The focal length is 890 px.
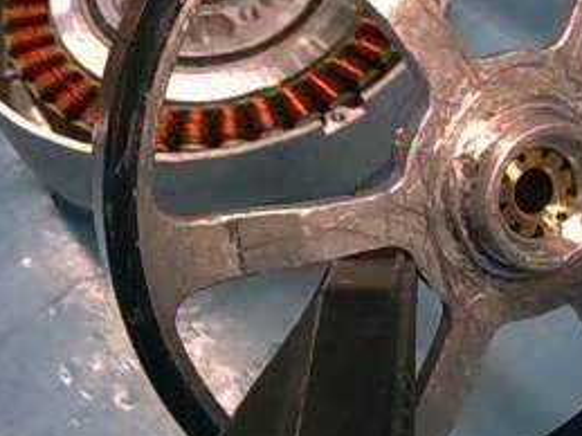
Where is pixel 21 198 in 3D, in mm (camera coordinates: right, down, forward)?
(-56, -4, 195)

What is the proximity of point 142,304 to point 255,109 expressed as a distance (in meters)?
0.08

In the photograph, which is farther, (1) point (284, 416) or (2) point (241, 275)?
(2) point (241, 275)

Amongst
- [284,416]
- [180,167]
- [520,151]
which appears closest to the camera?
[284,416]

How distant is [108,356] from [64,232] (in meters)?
0.03

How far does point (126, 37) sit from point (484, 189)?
40 millimetres

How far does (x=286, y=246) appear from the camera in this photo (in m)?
0.09

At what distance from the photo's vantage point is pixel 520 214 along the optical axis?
0.09m

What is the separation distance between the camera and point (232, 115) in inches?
6.57

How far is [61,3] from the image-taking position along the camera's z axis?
0.18m

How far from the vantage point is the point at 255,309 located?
0.18 m

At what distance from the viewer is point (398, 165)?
9.5cm

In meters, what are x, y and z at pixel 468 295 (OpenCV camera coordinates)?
(0.020, 0.009, 0.097)

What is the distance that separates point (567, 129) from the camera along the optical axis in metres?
0.09

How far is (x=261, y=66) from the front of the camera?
17.1 cm

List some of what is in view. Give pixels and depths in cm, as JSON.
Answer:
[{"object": "motor housing", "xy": [124, 25], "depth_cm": 9.3}, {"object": "spoked rotor", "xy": [450, 149], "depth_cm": 9.3}]

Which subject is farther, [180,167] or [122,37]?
[180,167]

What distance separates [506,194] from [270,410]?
0.04 metres
